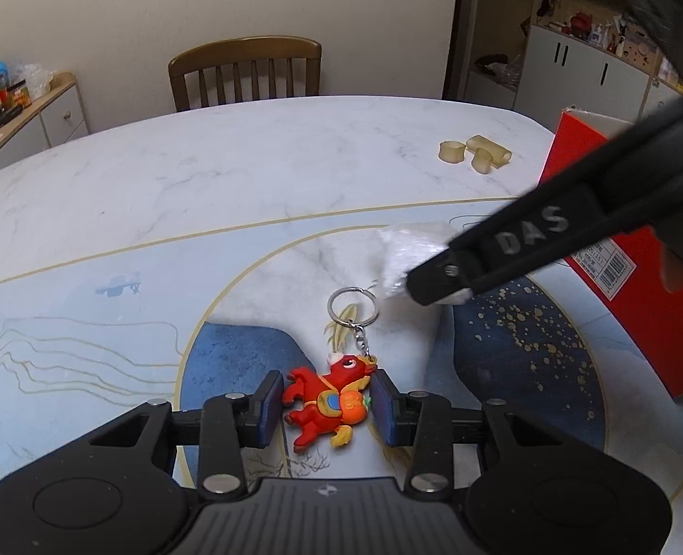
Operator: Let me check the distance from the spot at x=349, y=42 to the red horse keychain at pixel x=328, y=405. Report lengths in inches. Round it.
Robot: 47 in
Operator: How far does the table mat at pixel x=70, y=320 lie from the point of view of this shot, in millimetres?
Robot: 185 mm
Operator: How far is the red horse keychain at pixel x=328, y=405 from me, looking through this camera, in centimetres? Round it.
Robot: 15 cm
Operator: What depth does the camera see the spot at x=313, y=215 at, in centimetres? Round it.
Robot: 27 cm
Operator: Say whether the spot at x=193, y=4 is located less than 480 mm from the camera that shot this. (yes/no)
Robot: no
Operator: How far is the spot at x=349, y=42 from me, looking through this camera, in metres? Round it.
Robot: 1.00 m
